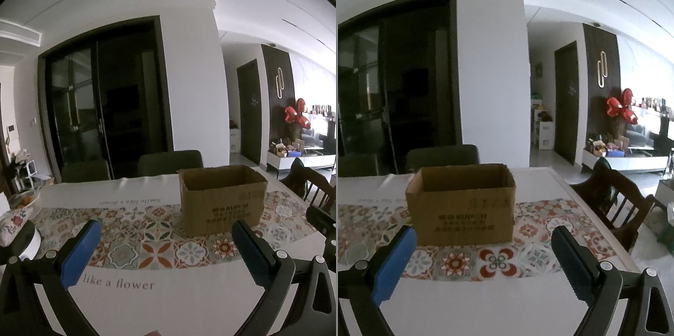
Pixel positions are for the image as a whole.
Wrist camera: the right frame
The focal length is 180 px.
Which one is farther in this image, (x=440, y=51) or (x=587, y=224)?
(x=440, y=51)

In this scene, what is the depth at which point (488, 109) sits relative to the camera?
4.818 ft

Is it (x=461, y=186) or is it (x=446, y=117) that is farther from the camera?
(x=446, y=117)

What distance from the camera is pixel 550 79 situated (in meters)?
3.432

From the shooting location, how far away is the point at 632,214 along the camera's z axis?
0.514m

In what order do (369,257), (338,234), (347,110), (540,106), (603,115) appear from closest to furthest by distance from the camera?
(369,257), (338,234), (347,110), (603,115), (540,106)

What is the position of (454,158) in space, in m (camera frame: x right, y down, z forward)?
(-0.243, -0.047, 0.850)

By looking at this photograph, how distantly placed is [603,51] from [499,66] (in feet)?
6.153

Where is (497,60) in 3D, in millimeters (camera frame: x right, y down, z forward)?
(-44, -887, 1333)

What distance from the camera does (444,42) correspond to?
1327mm

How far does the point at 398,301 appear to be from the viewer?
9.03 inches

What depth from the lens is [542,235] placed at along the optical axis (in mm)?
440

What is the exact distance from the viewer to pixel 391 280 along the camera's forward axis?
0.211ft

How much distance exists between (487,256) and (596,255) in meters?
0.256

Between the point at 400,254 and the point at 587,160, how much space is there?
2.674m

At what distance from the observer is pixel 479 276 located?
31.6 cm

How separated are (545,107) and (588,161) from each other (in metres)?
1.999

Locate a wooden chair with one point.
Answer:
(618, 201)
